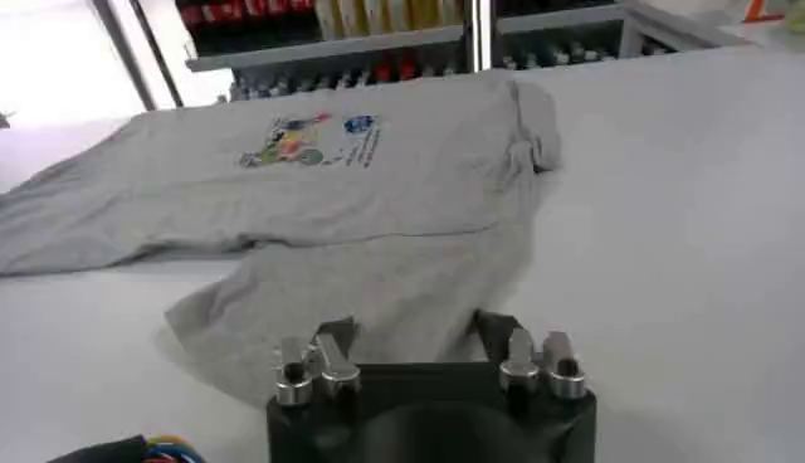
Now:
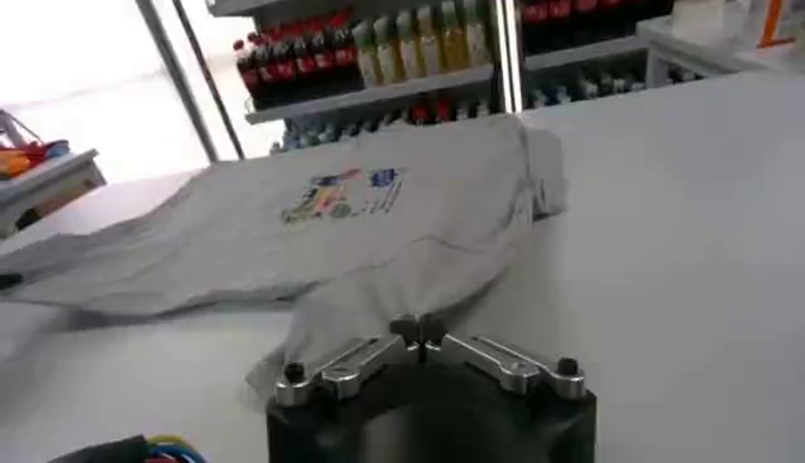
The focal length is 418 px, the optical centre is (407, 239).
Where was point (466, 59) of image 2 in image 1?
[435, 16]
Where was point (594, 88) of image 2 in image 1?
[564, 58]
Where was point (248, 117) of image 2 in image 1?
[189, 63]
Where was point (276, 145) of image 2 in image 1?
[221, 97]
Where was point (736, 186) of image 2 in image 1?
[741, 169]
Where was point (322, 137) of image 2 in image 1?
[274, 92]
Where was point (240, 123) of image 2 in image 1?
[180, 70]
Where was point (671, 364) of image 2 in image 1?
[694, 390]
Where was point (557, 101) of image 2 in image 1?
[527, 68]
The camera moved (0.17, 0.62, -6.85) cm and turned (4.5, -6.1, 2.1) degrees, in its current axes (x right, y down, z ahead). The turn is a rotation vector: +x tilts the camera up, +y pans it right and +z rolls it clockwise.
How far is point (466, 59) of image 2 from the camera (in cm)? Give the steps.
Same point in image 1: (435, 16)
Lens distortion: small
With the camera's turn undone = (435, 16) rotated by (-4.5, 6.1, -2.1) degrees = (471, 53)
Parallax in y = 53 - 59 = -6 px, too small to triangulate
Estimated depth ≈ 131.7 cm
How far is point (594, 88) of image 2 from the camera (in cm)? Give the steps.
Same point in image 1: (564, 58)
Lens distortion: small
With the camera's turn undone = (564, 58) rotated by (-4.5, 6.1, -2.1) degrees = (605, 82)
Parallax in x = 605 - 594 = 11 px
Pixels from centre = 605 - 407 = 198 px
Depth = (focal length · move right - pixels from centre · move ahead) / parallax = (418 · 0.17 - 198 · (-6.85)) / 11 = (71.06 - (-1356.3)) / 11 = 1427.36 / 11 = 129.8 cm
